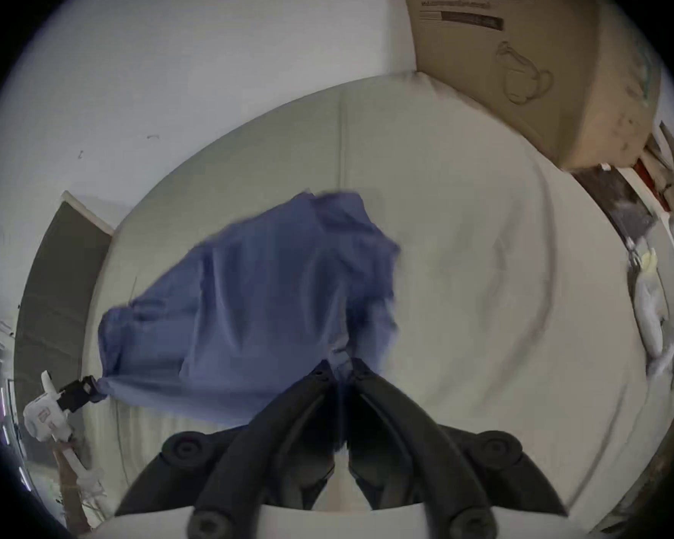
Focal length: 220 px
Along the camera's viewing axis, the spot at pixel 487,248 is 18.8 centimetres out.
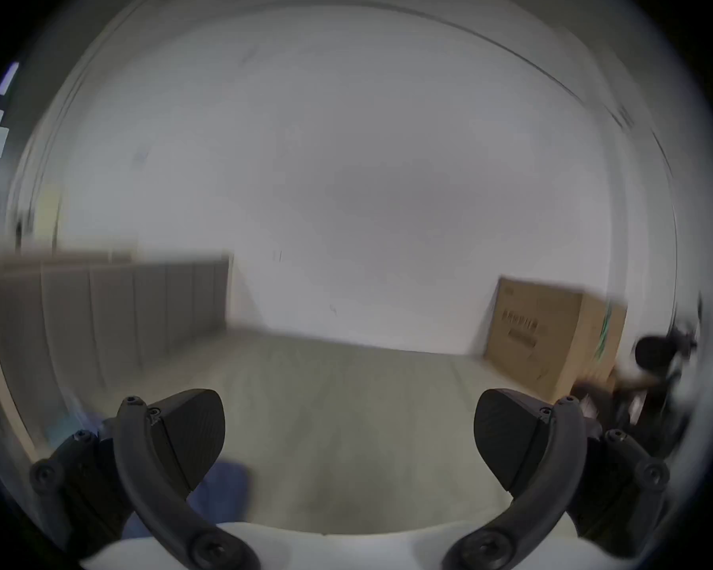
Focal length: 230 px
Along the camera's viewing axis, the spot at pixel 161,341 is 57.6 centimetres out.
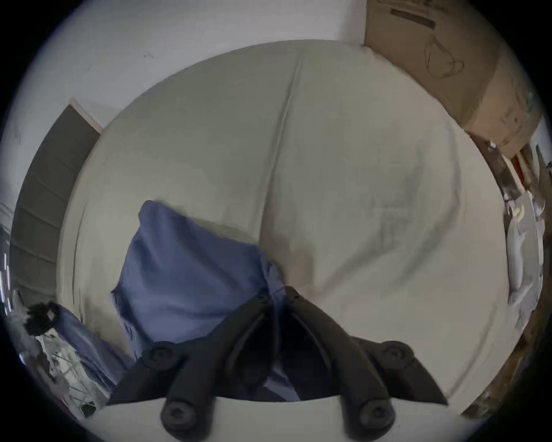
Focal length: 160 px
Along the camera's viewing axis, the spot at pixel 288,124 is 17.6 centimetres out.
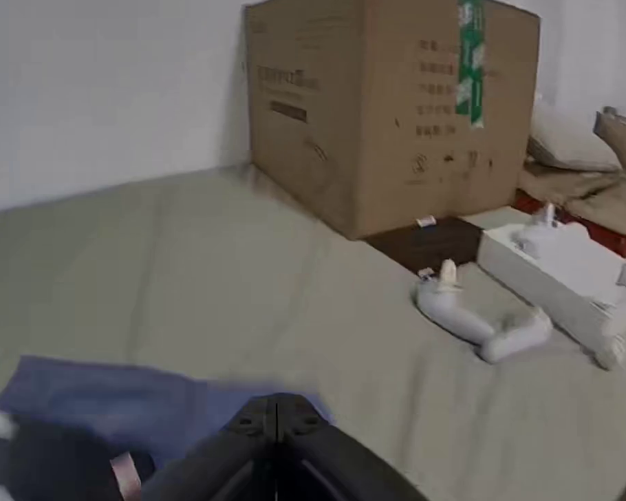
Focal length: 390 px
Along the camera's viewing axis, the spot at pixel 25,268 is 60.8 centimetres out.
